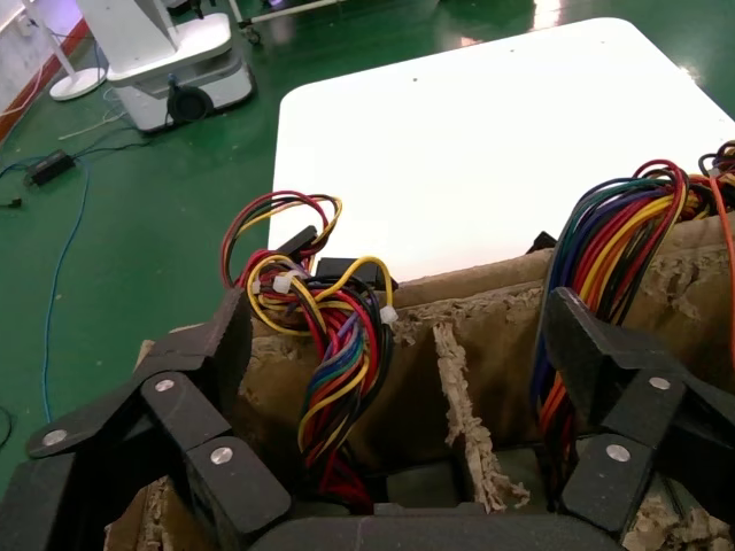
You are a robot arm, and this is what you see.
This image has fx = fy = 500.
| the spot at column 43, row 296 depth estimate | 1.8 m |
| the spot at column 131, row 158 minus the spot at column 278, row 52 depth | -0.4 m |
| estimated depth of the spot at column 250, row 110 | 2.4 m |
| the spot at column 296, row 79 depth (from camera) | 2.5 m |
